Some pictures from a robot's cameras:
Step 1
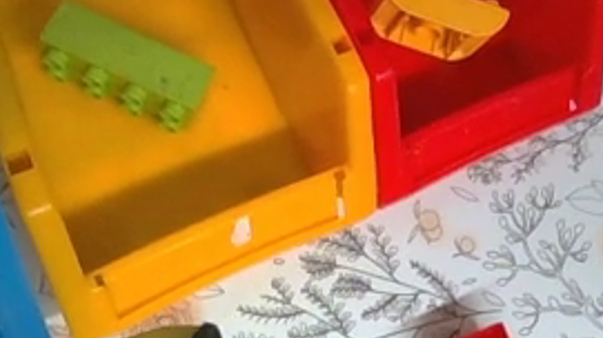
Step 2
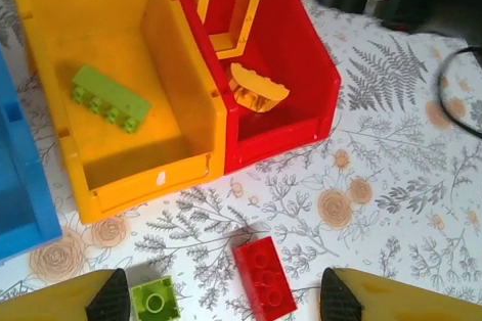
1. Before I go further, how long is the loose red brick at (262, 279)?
65 mm
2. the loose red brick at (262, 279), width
36 mm
